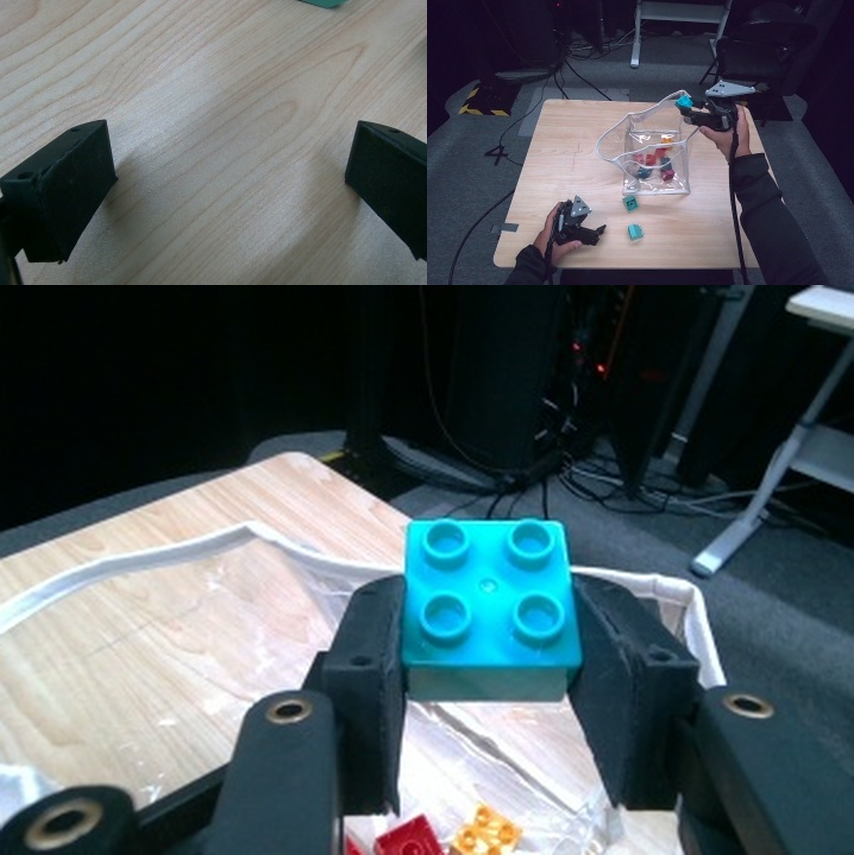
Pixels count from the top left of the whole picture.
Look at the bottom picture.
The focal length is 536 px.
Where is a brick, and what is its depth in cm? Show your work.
Position in the image: (489, 608)
Endpoints: (491, 522), (491, 699)
Size in the image = 699 − 522 = 177 px
Real size ≈ 3.5 cm
Depth = focal length × real size ÷ size in the image = 536 × 3.5 ÷ 177 = 10.6 cm
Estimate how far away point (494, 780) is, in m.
0.353
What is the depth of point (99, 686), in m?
0.375
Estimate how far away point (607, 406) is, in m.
1.980
